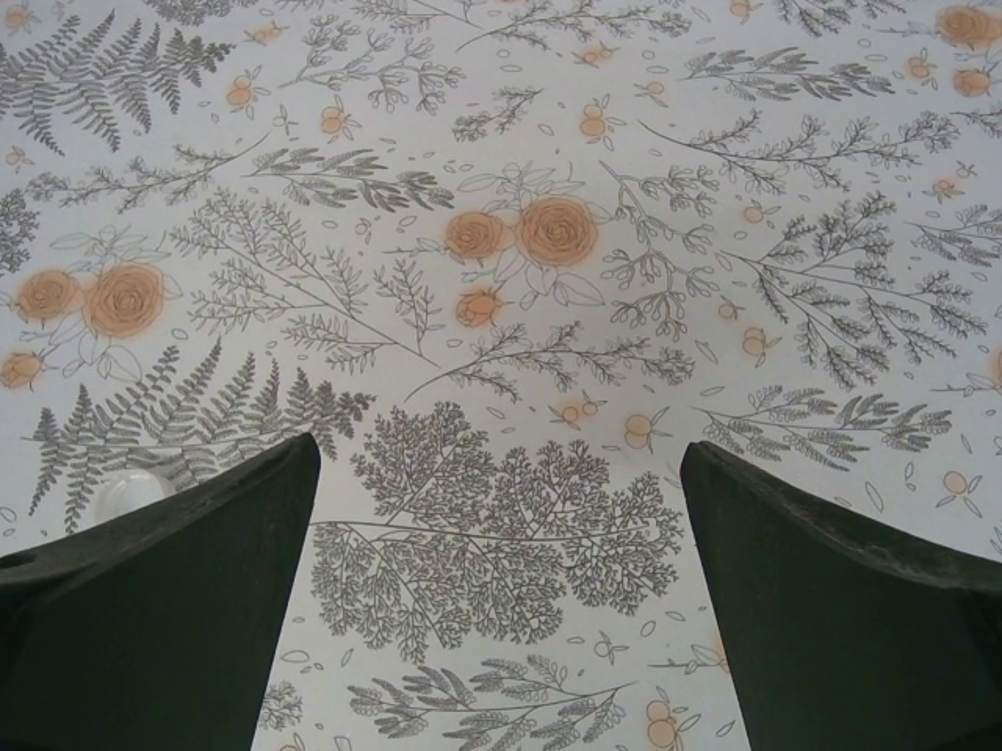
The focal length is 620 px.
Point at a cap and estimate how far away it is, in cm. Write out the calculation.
Location: (130, 493)
Edge pixels: (91, 505), (163, 477)
Span in pixels = sqrt((163 - 91)^2 + (505 - 477)^2) = 77 px
Actual span: about 3.2 cm
Distance = focal length * actual span / span in pixels = 620 * 3.2 / 77 = 25.8 cm
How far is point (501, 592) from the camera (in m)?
0.25
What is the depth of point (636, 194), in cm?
30.9
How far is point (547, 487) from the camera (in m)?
0.27
